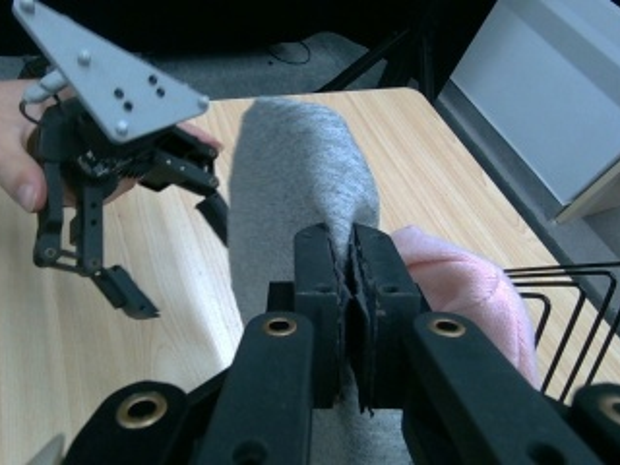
[INFO] lens-to-spot at (279,66) distance (meters): 1.68
[INFO] camera depth of the spot at (76,175) (meters): 0.23
[INFO] spatial distance the spot at (132,20) to the spot at (181,334) (meters): 1.40
[INFO] sensor-to-spot at (165,216) distance (meters): 0.43
[INFO] the spot at (586,289) depth estimate (meters): 1.33
[INFO] the spot at (132,20) range from camera (meters): 1.40
